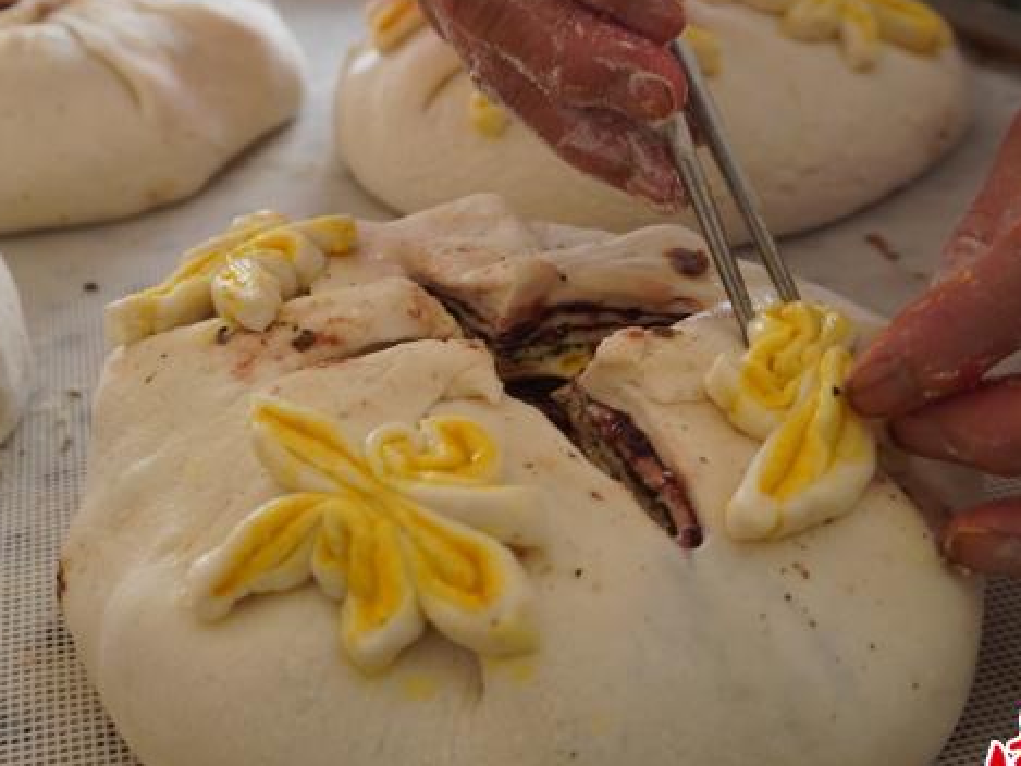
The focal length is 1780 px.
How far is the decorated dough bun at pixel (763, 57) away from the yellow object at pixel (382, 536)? around 22.1 cm
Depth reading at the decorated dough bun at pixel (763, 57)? around 47.6 cm
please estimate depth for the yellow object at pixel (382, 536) around 30.8 cm
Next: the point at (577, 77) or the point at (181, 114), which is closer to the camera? the point at (577, 77)
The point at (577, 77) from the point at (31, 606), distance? around 16.0 cm
